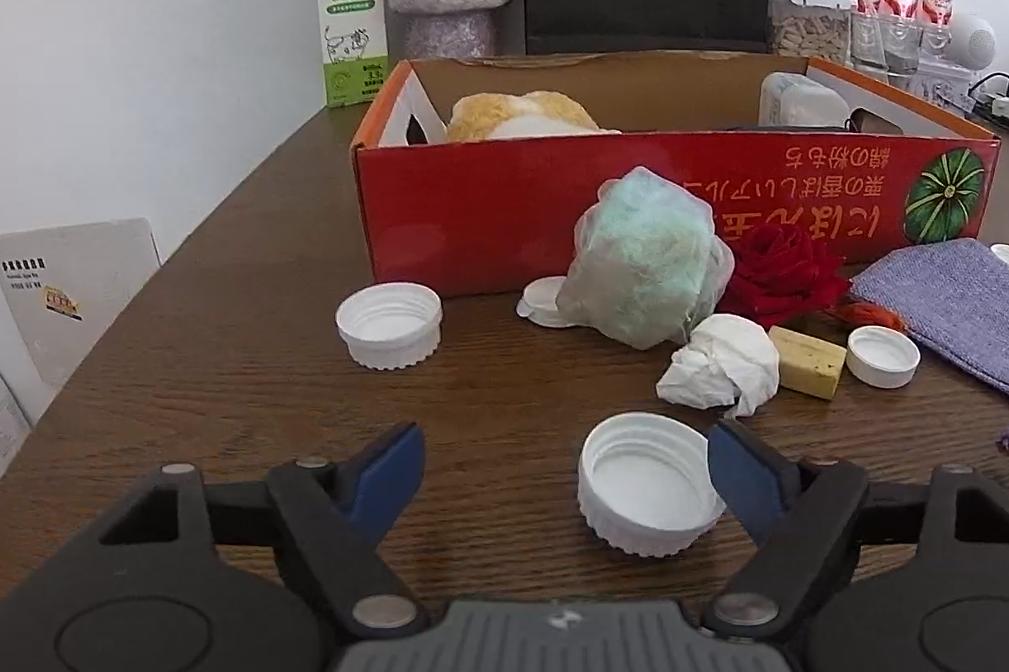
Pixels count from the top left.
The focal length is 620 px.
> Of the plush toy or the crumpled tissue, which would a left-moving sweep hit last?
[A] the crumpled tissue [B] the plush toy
[B] the plush toy
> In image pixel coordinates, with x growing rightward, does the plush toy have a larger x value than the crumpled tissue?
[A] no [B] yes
[A] no
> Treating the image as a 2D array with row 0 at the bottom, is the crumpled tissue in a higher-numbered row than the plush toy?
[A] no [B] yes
[A] no
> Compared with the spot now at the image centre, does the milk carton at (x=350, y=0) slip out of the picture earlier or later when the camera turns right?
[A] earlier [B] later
[A] earlier
